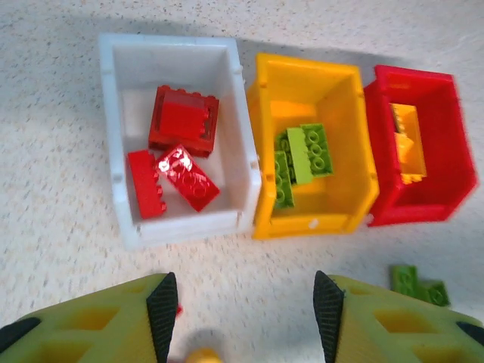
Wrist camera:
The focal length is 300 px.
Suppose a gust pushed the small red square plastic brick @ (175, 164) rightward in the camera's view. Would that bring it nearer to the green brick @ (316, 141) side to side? Yes
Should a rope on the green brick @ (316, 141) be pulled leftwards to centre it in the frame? Yes
